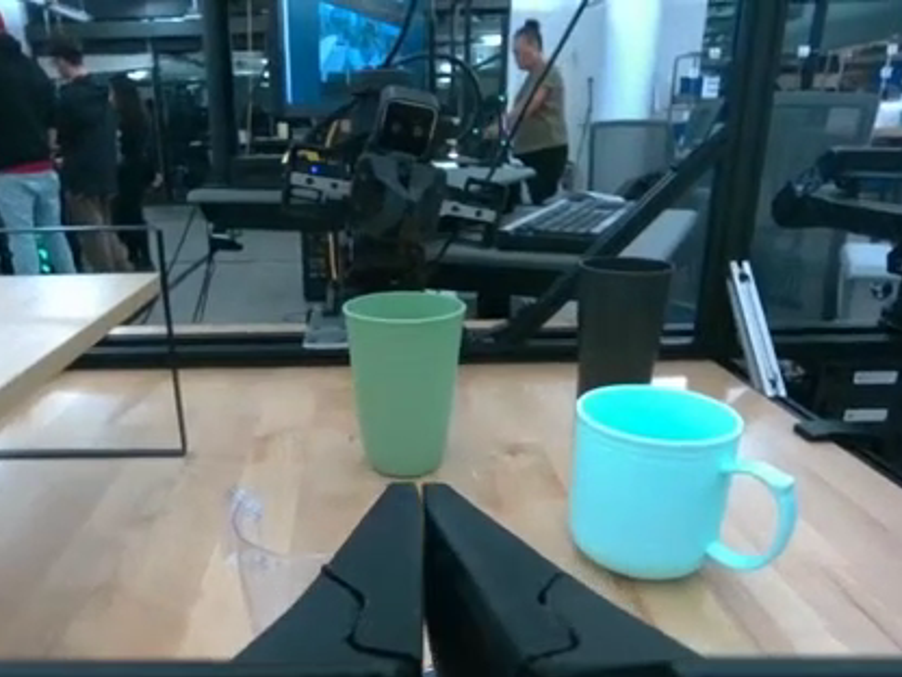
Question: Is the green cup at (404, 380) at a distance of less than 860 mm from the tips of the gripper fingers? Reply YES or NO.
Answer: YES

